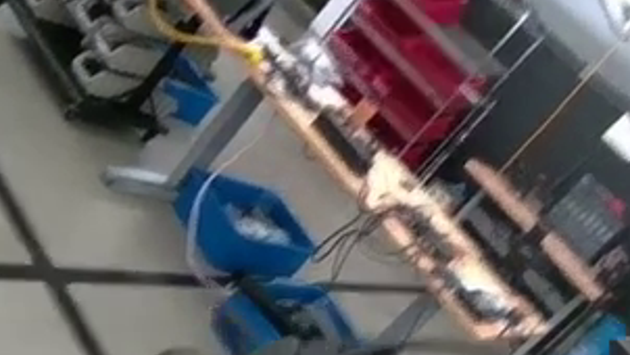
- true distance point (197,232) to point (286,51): 83.1 cm
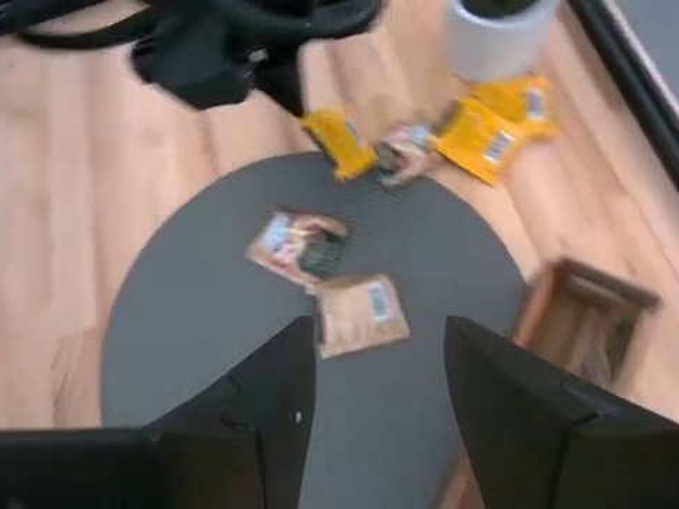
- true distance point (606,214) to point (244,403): 40.6 cm
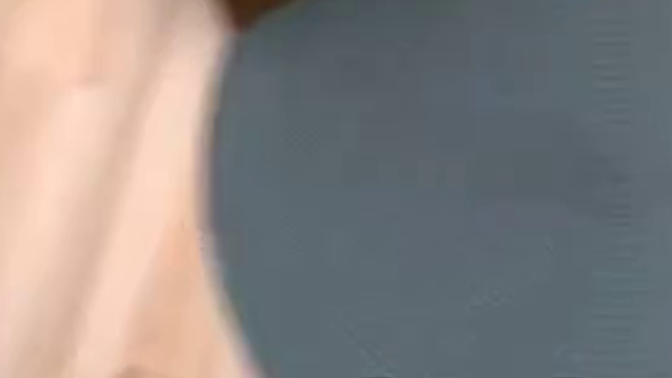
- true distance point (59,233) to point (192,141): 6.9 cm
